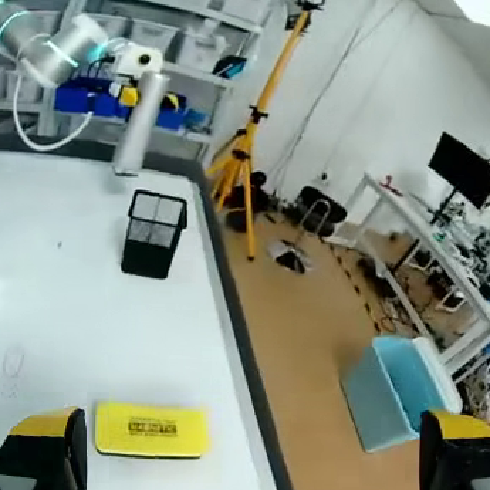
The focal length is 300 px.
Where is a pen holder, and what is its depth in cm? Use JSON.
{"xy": [154, 233], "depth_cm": 36.8}
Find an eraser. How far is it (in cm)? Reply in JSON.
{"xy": [151, 428], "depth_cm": 24.4}
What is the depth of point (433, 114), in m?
2.48
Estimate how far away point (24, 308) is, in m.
0.29
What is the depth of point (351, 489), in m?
1.06
